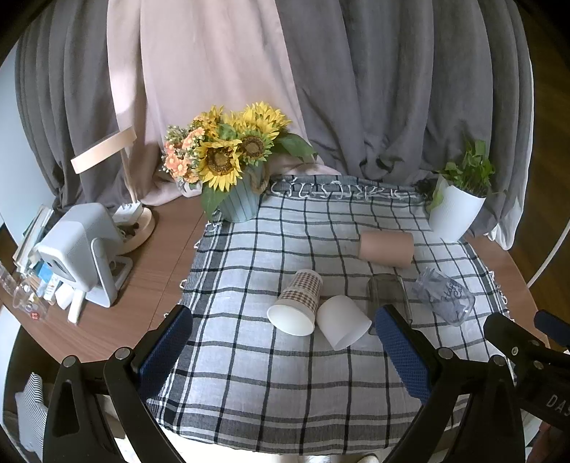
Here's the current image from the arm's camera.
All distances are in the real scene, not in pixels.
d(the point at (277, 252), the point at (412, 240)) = 11.0 in
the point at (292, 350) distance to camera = 12.1 in
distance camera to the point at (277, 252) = 18.4 in
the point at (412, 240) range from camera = 15.1 in
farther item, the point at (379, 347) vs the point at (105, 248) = the point at (105, 248)
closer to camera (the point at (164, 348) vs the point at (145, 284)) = the point at (164, 348)
